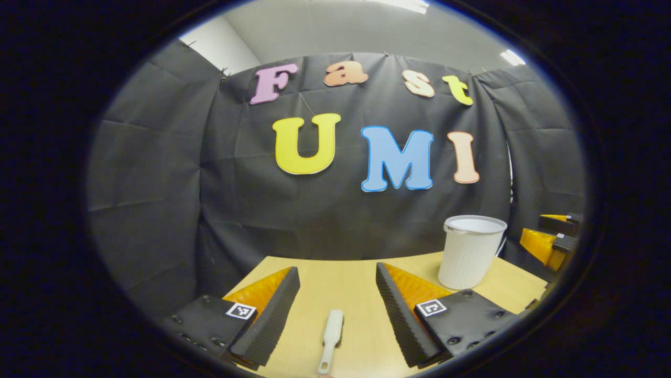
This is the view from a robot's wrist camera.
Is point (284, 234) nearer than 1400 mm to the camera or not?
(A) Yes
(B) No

(A) Yes

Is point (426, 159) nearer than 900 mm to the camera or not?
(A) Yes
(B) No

(A) Yes

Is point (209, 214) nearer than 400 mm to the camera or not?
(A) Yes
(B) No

(B) No

